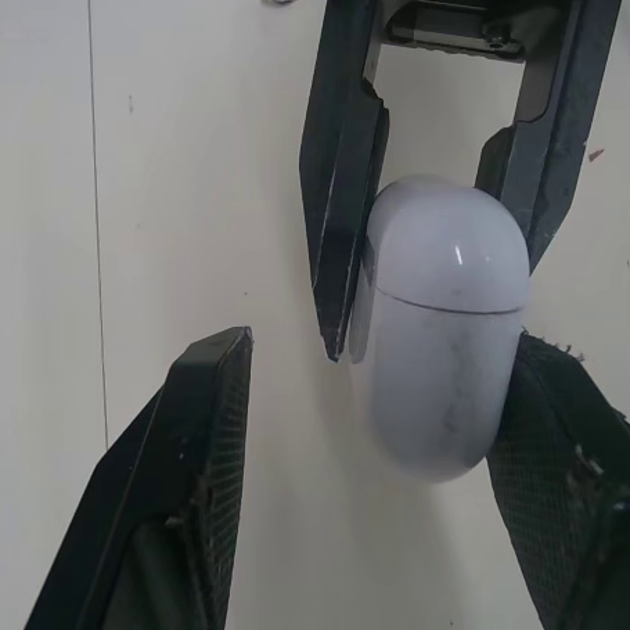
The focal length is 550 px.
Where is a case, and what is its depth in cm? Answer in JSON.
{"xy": [442, 324], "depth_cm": 7.3}
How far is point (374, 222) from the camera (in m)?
0.093
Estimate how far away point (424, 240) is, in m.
0.076
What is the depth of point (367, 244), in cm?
9.5
